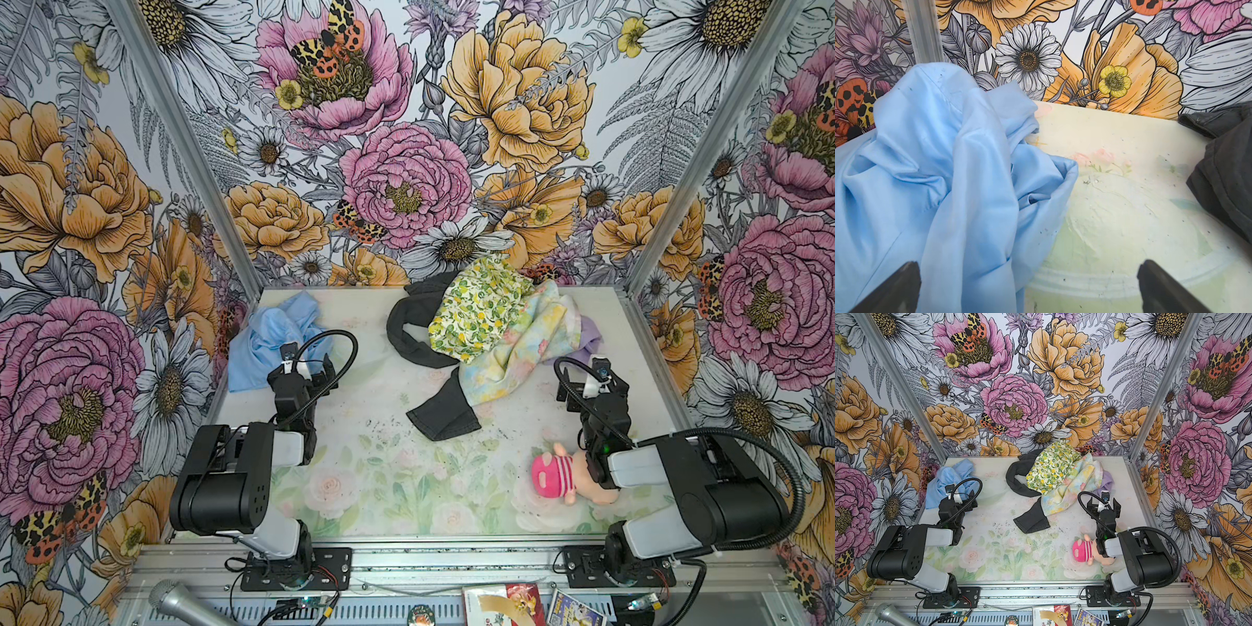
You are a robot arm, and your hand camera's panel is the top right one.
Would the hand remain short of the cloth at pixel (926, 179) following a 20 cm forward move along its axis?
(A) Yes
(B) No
B
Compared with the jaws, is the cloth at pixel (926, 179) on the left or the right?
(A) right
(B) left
B
